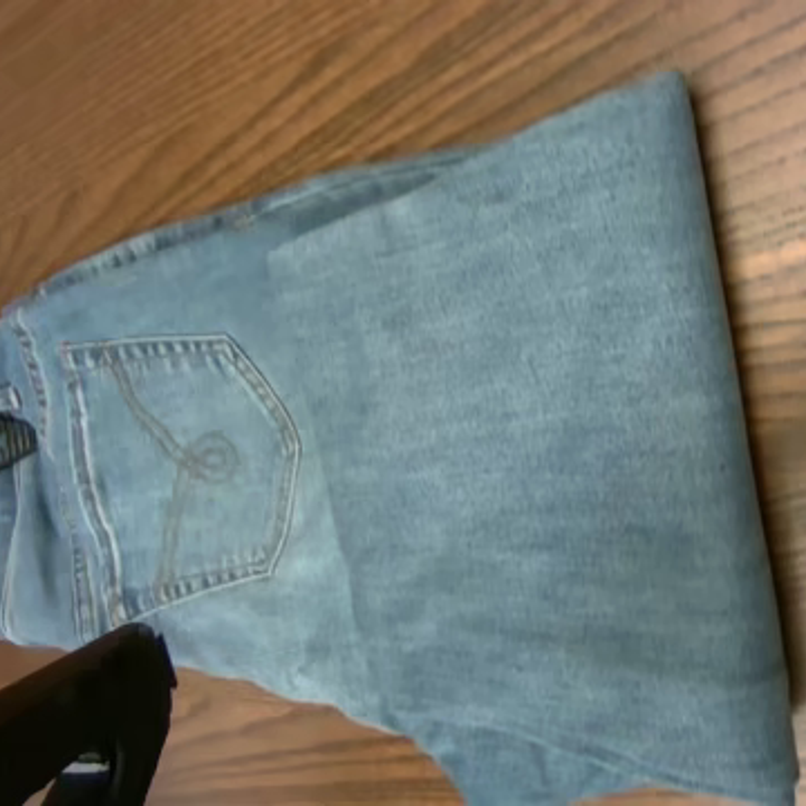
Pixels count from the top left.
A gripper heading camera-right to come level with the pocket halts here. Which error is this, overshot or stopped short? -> Overshot
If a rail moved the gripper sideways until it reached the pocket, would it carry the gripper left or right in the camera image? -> Left
